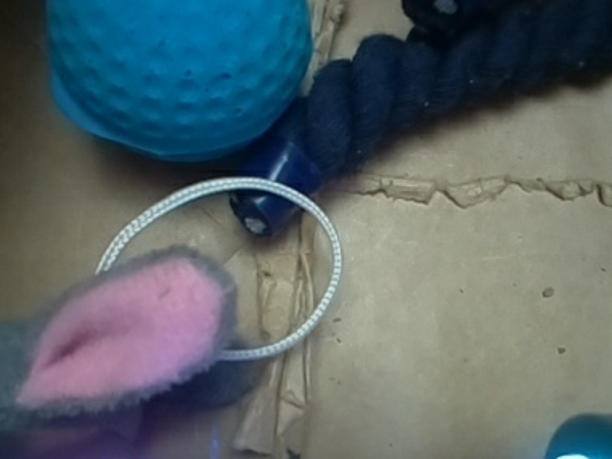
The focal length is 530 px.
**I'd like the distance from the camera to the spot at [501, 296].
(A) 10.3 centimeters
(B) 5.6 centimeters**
A

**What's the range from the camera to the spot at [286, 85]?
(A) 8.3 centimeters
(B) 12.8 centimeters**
A

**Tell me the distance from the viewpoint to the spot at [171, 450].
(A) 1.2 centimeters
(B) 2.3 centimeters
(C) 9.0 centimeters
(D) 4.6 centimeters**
C

